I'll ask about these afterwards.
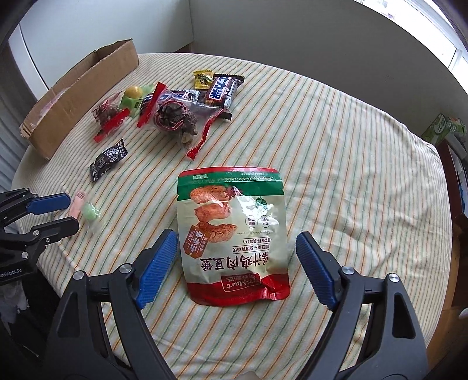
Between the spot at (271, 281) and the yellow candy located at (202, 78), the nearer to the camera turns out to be the spot at (271, 281).
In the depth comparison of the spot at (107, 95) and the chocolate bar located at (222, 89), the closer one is the chocolate bar located at (222, 89).
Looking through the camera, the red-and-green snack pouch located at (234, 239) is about 106 millimeters away.
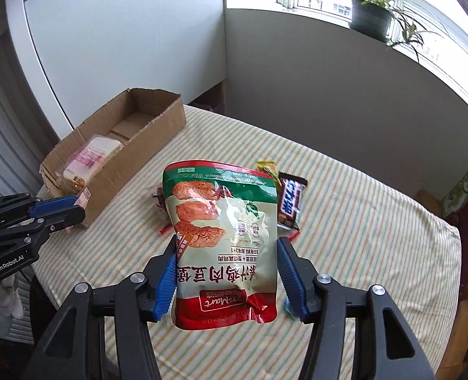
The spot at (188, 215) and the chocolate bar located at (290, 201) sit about 159 millimeters from each other.
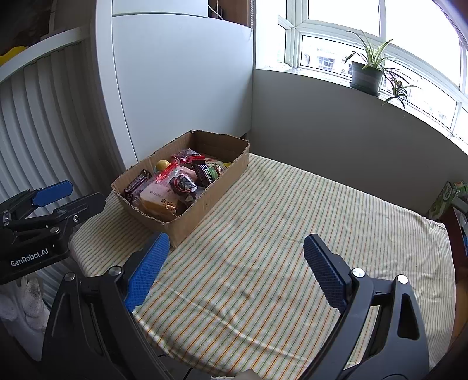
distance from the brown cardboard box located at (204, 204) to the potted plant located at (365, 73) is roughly 745 millimeters
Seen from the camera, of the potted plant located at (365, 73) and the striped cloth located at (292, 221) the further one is the potted plant.
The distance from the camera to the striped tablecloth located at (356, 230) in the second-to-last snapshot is 224 millimeters.
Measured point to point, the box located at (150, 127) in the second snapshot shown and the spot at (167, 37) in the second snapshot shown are 370 millimeters apart.
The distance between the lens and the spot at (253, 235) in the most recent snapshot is 275 millimeters.
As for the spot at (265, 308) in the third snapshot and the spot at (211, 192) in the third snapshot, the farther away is the spot at (211, 192) in the third snapshot.
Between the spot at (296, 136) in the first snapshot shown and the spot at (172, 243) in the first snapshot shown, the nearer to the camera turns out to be the spot at (172, 243) in the first snapshot shown.
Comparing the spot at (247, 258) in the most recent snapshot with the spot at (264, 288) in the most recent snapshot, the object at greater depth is the spot at (247, 258) in the most recent snapshot.
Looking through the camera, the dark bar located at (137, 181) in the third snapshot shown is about 311 millimeters away.
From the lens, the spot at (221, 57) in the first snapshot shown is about 250 millimeters away.
